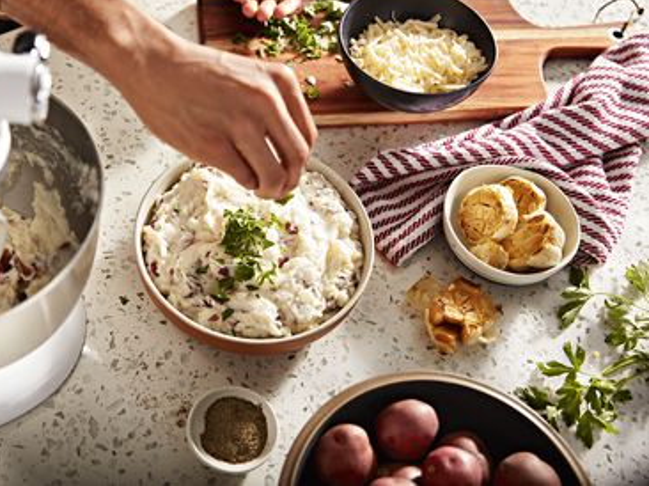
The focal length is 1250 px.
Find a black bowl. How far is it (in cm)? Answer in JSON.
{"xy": [414, 11], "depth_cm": 128.1}
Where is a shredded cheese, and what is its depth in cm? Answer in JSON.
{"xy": [417, 55], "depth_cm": 123.6}
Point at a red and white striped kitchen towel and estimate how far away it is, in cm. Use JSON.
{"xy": [538, 144], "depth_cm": 119.2}
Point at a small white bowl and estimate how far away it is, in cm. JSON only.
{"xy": [552, 208], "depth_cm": 115.8}
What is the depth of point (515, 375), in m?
1.078
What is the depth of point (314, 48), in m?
1.265
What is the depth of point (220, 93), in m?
0.957
